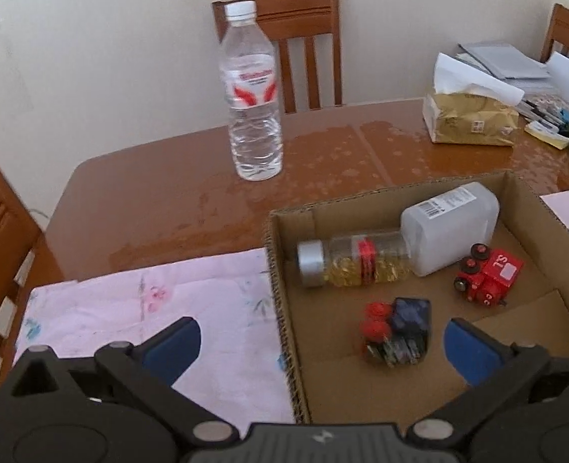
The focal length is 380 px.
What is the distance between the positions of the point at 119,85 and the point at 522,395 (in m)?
1.315

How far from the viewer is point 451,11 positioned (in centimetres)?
107.7

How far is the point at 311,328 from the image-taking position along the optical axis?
296 mm

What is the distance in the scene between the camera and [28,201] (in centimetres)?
131.8

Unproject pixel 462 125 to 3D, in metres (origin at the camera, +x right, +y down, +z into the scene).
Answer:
(0.246, -0.150, 0.467)

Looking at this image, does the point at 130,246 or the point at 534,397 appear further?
the point at 130,246

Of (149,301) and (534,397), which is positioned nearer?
(534,397)

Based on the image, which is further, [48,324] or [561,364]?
[48,324]

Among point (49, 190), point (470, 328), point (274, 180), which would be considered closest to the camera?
point (470, 328)

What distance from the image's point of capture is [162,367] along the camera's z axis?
0.365 feet

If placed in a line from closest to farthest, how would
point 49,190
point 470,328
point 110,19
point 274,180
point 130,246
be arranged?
point 470,328 < point 130,246 < point 274,180 < point 110,19 < point 49,190

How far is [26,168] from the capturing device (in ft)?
4.019

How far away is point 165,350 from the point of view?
0.375 ft

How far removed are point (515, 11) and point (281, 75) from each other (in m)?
0.974

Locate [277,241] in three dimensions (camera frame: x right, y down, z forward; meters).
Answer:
(-0.006, 0.009, 0.312)

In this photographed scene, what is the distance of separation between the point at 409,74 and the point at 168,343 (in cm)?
136.3

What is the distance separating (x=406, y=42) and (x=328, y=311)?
1.180m

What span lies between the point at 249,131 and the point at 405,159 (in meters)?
0.210

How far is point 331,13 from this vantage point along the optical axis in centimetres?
100.5

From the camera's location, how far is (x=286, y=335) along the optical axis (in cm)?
23.0

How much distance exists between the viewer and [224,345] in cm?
30.5

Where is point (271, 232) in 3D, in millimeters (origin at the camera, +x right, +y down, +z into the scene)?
(-10, 1, 299)

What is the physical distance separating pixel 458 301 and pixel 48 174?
1487 millimetres
